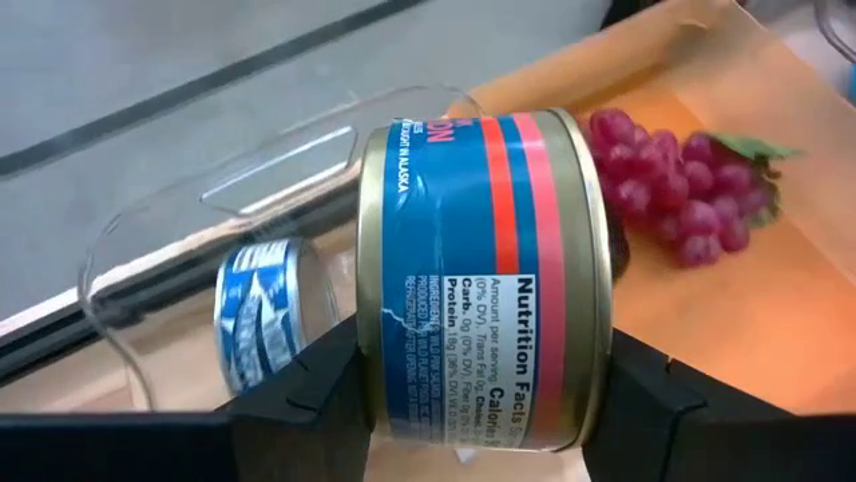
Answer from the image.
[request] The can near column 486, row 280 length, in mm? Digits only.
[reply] 67
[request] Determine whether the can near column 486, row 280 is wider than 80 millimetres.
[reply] No
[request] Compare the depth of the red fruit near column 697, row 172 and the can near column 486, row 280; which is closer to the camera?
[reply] can
